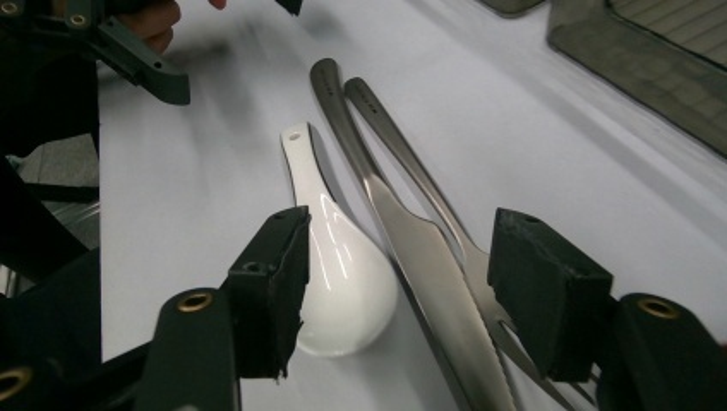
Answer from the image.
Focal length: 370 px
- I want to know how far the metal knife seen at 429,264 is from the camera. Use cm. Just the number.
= 14.5
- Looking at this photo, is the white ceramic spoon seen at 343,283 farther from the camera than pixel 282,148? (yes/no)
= no
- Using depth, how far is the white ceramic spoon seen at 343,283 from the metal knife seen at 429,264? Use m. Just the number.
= 0.034
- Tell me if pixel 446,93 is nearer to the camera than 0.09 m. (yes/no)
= no
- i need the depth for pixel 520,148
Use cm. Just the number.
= 16.9
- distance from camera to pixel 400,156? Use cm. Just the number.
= 18.0
